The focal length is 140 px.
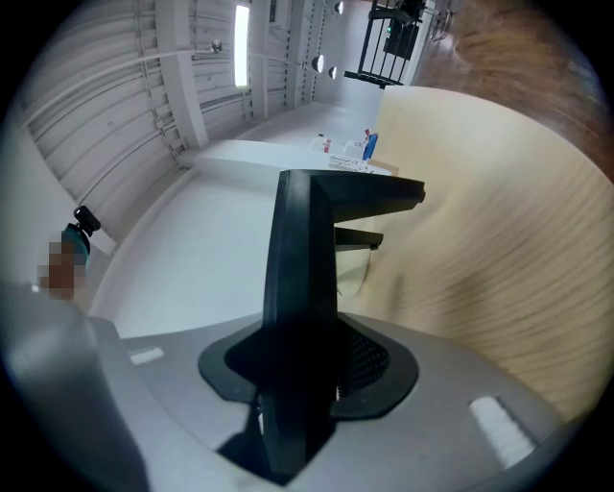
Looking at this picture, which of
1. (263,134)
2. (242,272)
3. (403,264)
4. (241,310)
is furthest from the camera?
(263,134)

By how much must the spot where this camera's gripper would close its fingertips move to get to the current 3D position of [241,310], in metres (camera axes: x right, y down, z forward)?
(-0.417, 0.382, 0.674)

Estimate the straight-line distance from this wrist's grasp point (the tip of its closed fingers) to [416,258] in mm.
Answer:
132

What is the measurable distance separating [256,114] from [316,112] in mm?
1903

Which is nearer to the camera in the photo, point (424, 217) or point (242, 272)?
point (424, 217)

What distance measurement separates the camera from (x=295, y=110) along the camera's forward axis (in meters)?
3.373

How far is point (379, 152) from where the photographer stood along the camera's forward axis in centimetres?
37.9

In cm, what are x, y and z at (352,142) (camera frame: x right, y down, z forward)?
(55.1, -127.0, 162.7)

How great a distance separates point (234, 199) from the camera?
4.197 feet

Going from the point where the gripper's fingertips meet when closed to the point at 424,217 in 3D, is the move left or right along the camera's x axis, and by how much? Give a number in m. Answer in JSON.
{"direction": "right", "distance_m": 0.138}

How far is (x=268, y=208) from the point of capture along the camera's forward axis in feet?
4.128

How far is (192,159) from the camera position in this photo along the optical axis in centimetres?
131.6

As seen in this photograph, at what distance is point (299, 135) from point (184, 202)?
7.573ft

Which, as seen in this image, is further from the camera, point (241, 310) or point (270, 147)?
point (270, 147)

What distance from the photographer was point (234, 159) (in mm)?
1243

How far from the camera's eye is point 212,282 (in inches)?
33.13

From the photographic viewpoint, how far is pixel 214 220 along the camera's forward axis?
1.120m

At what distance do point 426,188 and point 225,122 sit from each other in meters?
3.099

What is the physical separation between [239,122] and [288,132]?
99.5 cm

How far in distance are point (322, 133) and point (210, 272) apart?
10.268 ft

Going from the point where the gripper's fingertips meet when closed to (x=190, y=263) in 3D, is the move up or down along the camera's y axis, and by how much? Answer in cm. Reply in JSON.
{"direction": "down", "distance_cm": 12.5}

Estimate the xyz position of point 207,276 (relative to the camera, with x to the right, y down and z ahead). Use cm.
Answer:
(-71.5, 25.3, 86.1)

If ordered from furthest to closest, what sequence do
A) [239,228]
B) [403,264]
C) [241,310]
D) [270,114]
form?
[270,114], [239,228], [241,310], [403,264]

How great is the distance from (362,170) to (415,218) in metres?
0.155

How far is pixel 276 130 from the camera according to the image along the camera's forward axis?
2434 millimetres

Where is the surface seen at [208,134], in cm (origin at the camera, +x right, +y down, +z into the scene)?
(-160.4, -167.2, 167.4)

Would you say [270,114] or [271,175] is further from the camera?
[270,114]
